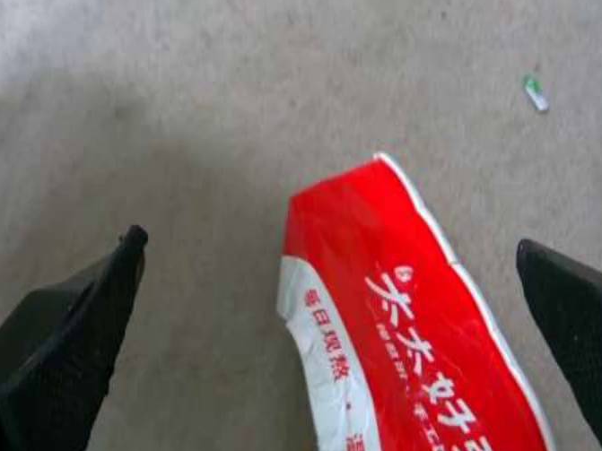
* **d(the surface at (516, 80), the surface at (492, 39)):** 2.9 centimetres
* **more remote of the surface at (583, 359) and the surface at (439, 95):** the surface at (439, 95)
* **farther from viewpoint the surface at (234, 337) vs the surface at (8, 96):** the surface at (8, 96)
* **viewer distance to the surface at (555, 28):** 27.8 centimetres
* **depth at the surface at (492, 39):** 28.2 centimetres
